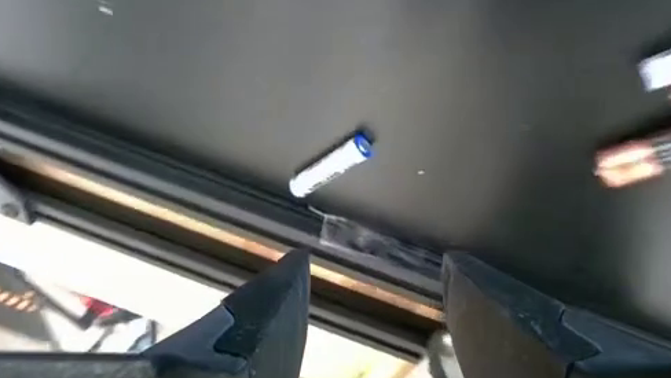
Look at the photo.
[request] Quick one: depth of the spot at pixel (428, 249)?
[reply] 23.5 cm
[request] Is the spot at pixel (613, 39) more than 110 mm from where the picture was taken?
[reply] Yes
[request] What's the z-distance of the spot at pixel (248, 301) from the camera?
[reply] 7.5 cm
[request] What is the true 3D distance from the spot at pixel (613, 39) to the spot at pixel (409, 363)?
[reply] 20.4 cm
